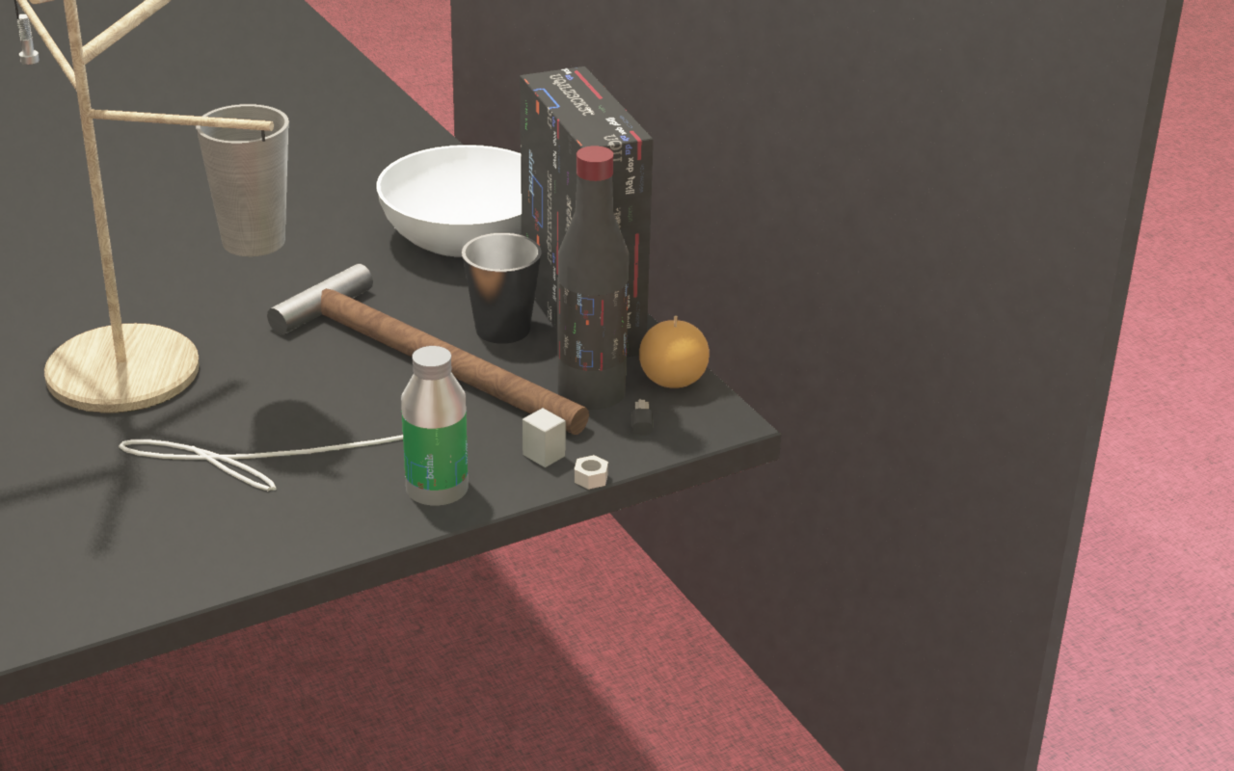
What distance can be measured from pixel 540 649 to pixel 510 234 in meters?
1.003

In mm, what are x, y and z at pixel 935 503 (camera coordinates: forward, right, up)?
(2082, 350, -130)

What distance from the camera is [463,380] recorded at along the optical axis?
1670mm

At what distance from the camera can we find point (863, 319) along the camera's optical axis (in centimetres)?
211.8

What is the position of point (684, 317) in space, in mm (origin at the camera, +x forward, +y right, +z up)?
(2497, 90, 90)

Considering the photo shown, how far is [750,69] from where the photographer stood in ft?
7.206

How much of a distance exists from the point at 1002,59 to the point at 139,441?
2.846 ft

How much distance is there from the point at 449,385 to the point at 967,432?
0.716 m

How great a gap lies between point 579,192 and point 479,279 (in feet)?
0.589

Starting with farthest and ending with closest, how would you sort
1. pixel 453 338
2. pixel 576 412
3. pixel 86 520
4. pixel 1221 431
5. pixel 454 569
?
1. pixel 1221 431
2. pixel 454 569
3. pixel 453 338
4. pixel 576 412
5. pixel 86 520

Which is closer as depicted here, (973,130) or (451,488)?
(451,488)

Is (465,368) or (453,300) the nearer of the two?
(465,368)

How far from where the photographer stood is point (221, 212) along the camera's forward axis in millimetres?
1551

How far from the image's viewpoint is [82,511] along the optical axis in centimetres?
151.2

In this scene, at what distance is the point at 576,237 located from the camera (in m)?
1.573

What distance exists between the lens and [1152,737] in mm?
2486

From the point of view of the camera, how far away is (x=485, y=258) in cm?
174.7

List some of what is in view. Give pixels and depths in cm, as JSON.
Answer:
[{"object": "hammer", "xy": [411, 338], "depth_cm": 169.9}]
